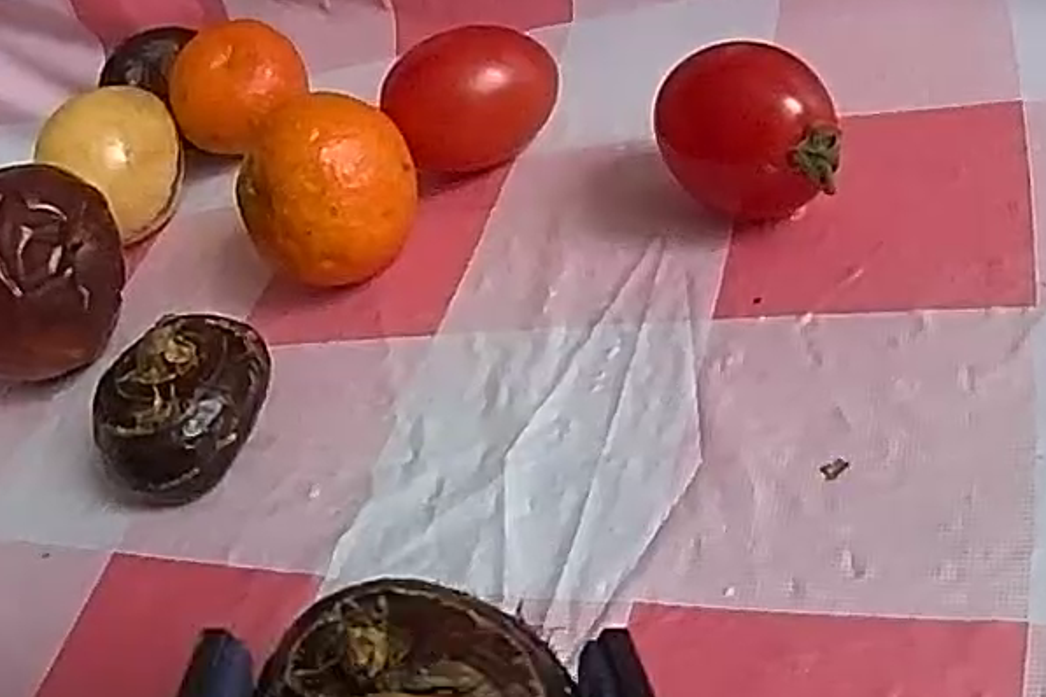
Would moving the orange seen at [330, 188] a bit to the left, as the camera sees it, bring it sideways closer to the red tomato seen at [749, 133]?

no

Sorting detections by x descending, would the red tomato seen at [749, 133] come after or before an object sitting exactly at the image centre?

before

Suppose two copies of the orange seen at [330, 188] slid sideways at the same speed in opposite directions. Which way, left or right, is the one that exits the photo last going?

right

